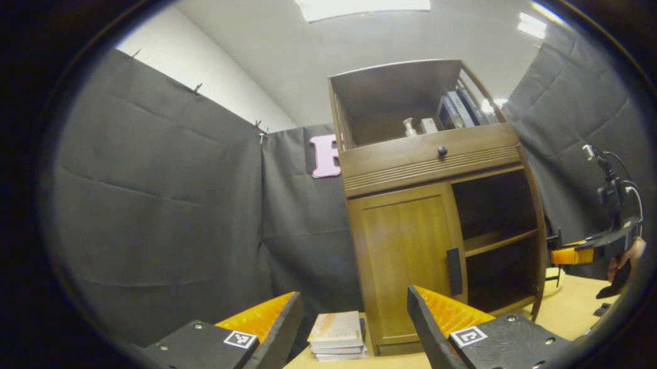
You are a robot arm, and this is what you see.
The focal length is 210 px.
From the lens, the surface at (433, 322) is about 67 mm away.
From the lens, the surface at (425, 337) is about 64 mm away.
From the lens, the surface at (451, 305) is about 78 mm away.
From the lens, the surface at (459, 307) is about 74 mm away.
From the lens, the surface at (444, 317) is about 69 mm away.
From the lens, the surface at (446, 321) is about 66 mm away.
